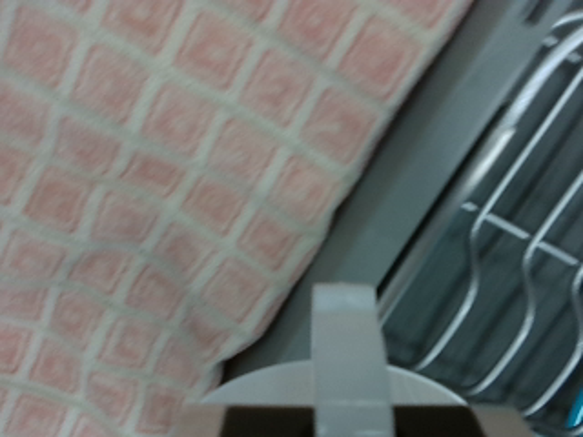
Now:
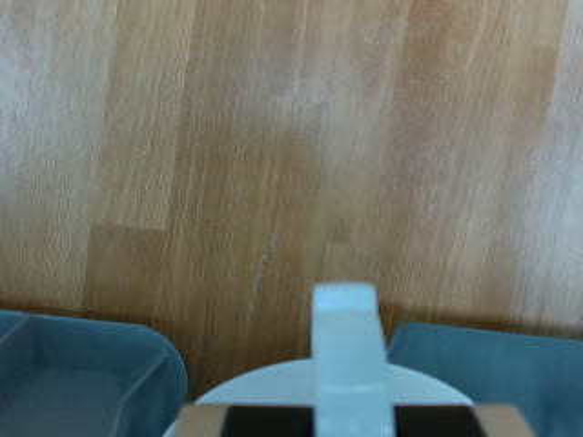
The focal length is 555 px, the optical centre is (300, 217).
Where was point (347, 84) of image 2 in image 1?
out of view
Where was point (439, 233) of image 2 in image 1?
out of view
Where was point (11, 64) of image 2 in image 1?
out of view
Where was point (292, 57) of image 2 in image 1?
out of view
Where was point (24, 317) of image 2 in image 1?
out of view
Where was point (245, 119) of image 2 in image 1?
out of view
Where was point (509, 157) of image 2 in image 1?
out of view
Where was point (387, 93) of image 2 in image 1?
out of view
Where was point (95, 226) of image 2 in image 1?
out of view
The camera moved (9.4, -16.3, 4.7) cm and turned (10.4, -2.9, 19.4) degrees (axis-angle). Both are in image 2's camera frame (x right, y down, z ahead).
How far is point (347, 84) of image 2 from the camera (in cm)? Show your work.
Match in image 1: out of view, so can't triangulate
Depth ~ 21.9 cm
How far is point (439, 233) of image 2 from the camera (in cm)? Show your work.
Match in image 1: out of view, so can't triangulate
Depth ~ 23.2 cm
